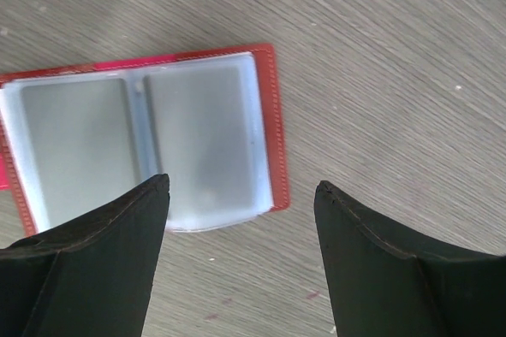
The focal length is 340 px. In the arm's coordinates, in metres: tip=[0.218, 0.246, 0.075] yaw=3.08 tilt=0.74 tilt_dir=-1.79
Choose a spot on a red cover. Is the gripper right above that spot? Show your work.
Red cover: at (263, 51)
Going straight down, the gripper lands at: (228, 162)
Gap right in the picture ≈ 0.022 m
Gap up in the picture ≈ 0.065 m
Picture right, in the arm's axes = (cos(yaw), sin(yaw)) = (cos(3.08), sin(3.08)) = (-0.998, 0.062)
Picture up, in the arm's axes = (-sin(yaw), cos(yaw)) = (-0.062, -0.998)
Move = gap right * picture right + gap up * picture up = 0.022 * (-0.998, 0.062) + 0.065 * (-0.062, -0.998) = (-0.026, -0.064) m
New position = tip + move = (0.218, 0.246) + (-0.026, -0.064) = (0.192, 0.182) m
Length of the move = sqrt((-0.026)^2 + (-0.064)^2) = 0.069 m
Lined up (within 0.02 m)? 0.069 >= 0.02, so no
